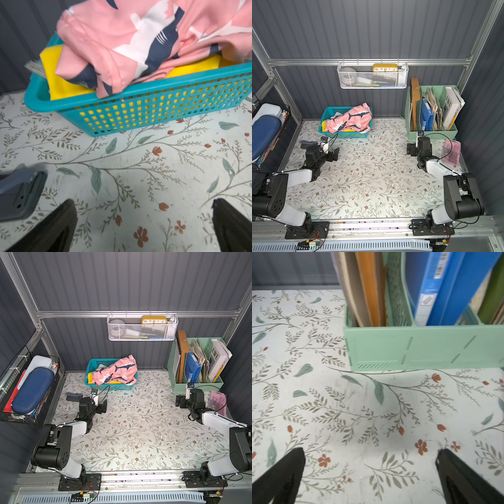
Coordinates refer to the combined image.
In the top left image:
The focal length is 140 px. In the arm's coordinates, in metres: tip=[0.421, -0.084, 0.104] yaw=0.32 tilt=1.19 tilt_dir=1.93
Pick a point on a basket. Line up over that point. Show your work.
Basket: pixel (159, 104)
Where the gripper would land: (150, 227)
Gap right in the image ≈ 0.021 m
Gap up in the image ≈ 0.128 m
Image right, in the arm's axes = (cos(yaw), sin(yaw)) = (cos(0.32), sin(0.32)) = (0.949, 0.315)
Image up, in the arm's axes = (-sin(yaw), cos(yaw)) = (-0.315, 0.949)
Move = gap right × image right + gap up × image up = 0.021 × (0.949, 0.315) + 0.128 × (-0.315, 0.949) = (-0.020, 0.128) m
Target = tip + move = (0.421, -0.084) + (-0.020, 0.128) = (0.401, 0.044) m
Length of the move = √((-0.020)² + 0.128²) = 0.130 m
Lined up before moving (within 0.02 m)? 0.130 ≥ 0.02, so no
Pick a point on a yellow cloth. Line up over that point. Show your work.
Yellow cloth: pixel (58, 83)
Where the gripper would land: (150, 227)
Gap right in the image ≈ -0.098 m
Gap up in the image ≈ 0.121 m
Image right, in the arm's axes = (cos(yaw), sin(yaw)) = (cos(0.32), sin(0.32)) = (0.949, 0.315)
Image up, in the arm's axes = (-sin(yaw), cos(yaw)) = (-0.315, 0.949)
Move = gap right × image right + gap up × image up = -0.098 × (0.949, 0.315) + 0.121 × (-0.315, 0.949) = (-0.131, 0.084) m
Target = tip + move = (0.421, -0.084) + (-0.131, 0.084) = (0.290, 0.000) m
Length of the move = √((-0.131)² + 0.084²) = 0.156 m
Lined up before moving (within 0.02 m)? 0.156 ≥ 0.02, so no
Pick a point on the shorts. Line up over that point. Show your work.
Shorts: pixel (137, 33)
Where the gripper would land: (150, 227)
Gap right in the image ≈ 0.000 m
Gap up in the image ≈ 0.139 m
Image right, in the arm's axes = (cos(yaw), sin(yaw)) = (cos(0.32), sin(0.32)) = (0.949, 0.315)
Image up, in the arm's axes = (-sin(yaw), cos(yaw)) = (-0.315, 0.949)
Move = gap right × image right + gap up × image up = 0.000 × (0.949, 0.315) + 0.139 × (-0.315, 0.949) = (-0.044, 0.132) m
Target = tip + move = (0.421, -0.084) + (-0.044, 0.132) = (0.377, 0.048) m
Length of the move = √((-0.044)² + 0.132²) = 0.139 m
Lined up before moving (within 0.02 m)? 0.139 ≥ 0.02, so no
